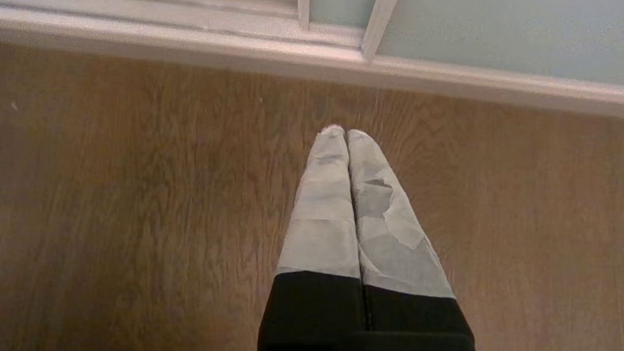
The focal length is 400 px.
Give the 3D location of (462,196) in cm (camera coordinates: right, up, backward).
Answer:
(25.7, -3.6, -68.1)

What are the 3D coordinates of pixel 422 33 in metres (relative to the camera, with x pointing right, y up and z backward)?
(0.150, 0.194, -0.534)

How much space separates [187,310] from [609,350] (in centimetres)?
69.8

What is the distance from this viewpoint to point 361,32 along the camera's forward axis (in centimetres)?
60.7

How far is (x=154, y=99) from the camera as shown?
26.32 inches

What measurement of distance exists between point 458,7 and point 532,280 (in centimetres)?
47.4

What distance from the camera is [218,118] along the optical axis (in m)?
0.670

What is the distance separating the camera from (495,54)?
0.569 m

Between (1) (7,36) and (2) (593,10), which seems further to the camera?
(1) (7,36)

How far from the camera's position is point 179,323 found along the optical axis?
2.013ft

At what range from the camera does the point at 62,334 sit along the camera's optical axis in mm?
600

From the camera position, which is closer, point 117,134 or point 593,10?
point 593,10

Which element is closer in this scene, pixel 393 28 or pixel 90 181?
pixel 393 28

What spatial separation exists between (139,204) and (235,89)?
248mm

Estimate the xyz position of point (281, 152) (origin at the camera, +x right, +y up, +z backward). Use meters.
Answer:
(-0.051, 0.038, -0.667)

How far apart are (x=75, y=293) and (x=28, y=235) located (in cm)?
12.1

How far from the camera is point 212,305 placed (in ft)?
2.038

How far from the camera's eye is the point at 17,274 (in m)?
0.610

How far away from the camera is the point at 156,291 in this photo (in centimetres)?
61.9

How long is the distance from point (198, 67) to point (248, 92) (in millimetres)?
98

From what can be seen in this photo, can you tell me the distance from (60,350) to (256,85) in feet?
1.674
